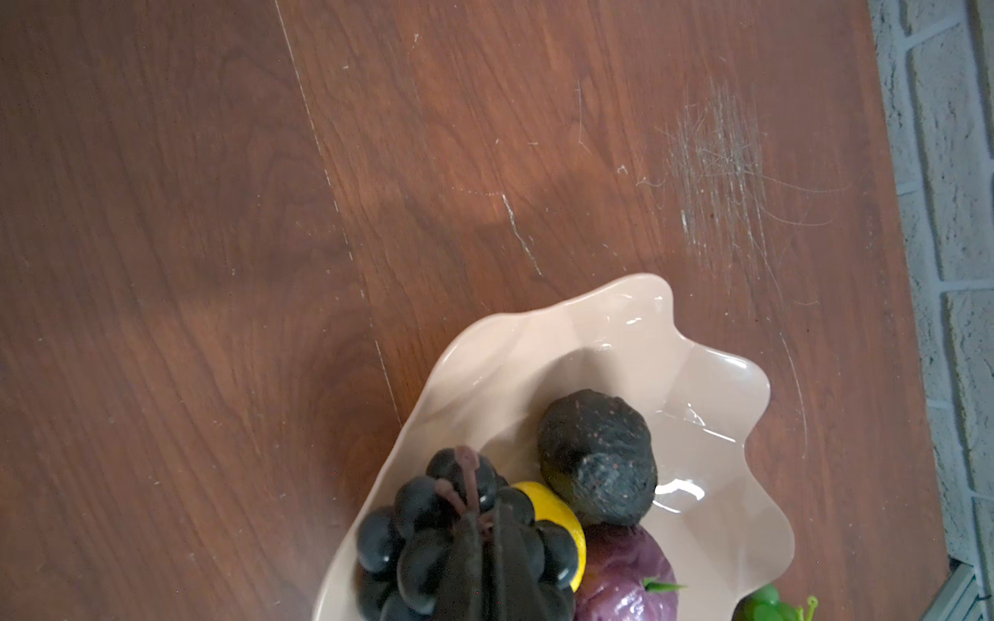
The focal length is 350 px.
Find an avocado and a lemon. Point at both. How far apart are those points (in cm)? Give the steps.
Avocado: pixel (595, 443), depth ≈ 16.5 cm
Lemon: pixel (546, 503), depth ≈ 17.0 cm
Difference across the image ≈ 3.6 cm
Depth difference = 17.0 − 16.5 = 0.5 cm
Straight-line distance = √(difference across the image² + depth difference²) = √(3.6² + 0.5²) = 3.6 cm
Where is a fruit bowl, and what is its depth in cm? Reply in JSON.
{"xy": [605, 341], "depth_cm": 20.9}
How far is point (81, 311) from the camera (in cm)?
14.1
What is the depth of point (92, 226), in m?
0.143
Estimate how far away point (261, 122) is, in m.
0.166
